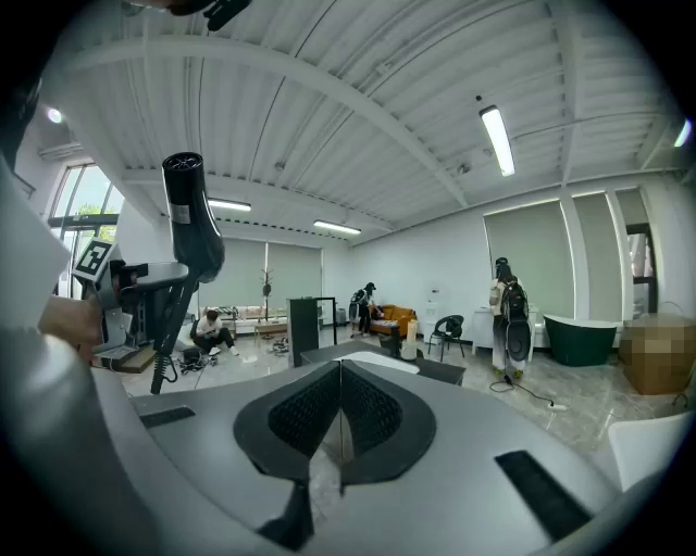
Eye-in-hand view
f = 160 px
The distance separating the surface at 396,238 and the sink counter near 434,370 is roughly 3.91 m.
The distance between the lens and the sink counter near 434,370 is 0.66 m.
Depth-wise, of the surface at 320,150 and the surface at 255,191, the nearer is the surface at 320,150.
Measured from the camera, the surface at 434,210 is 3.15 m away.
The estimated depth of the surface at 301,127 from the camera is 1.35 m.
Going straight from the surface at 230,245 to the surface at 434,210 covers 4.96 m.
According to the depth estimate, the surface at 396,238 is 4.16 m from the camera.
